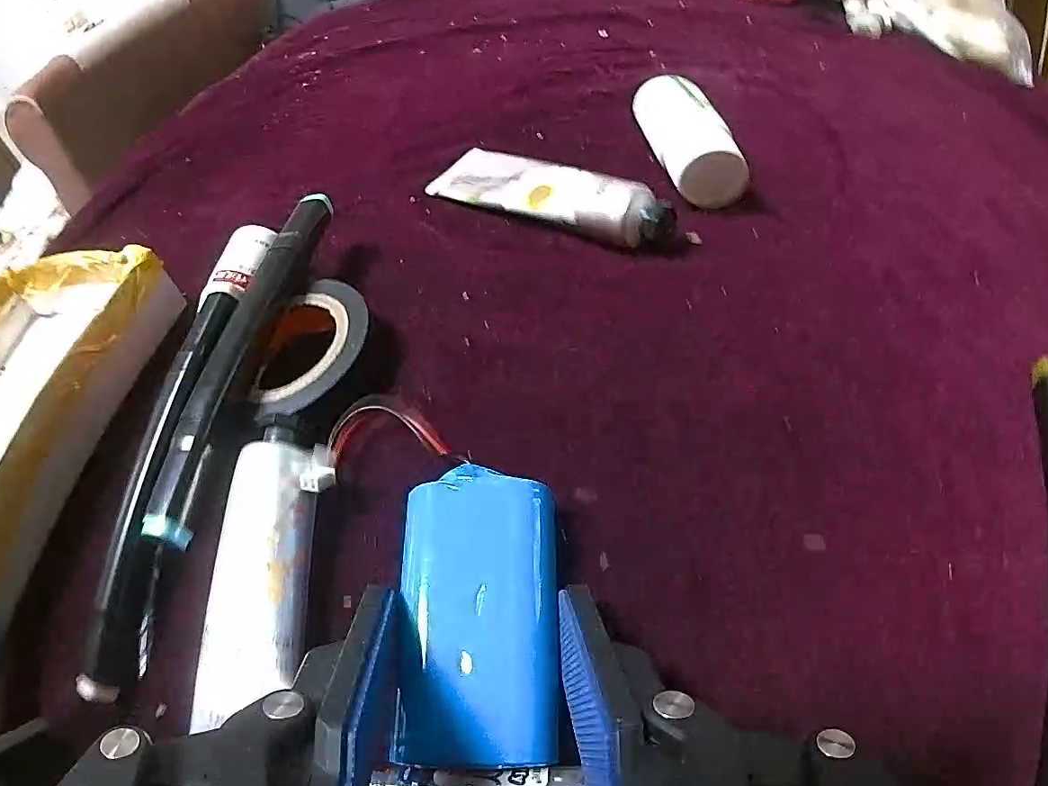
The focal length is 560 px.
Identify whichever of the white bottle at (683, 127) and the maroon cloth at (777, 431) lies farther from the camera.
white bottle

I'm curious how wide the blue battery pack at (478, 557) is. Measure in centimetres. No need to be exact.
3

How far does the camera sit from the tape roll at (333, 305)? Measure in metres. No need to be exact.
0.17

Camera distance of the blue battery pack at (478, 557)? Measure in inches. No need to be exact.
5

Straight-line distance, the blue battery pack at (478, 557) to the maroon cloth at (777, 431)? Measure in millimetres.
88

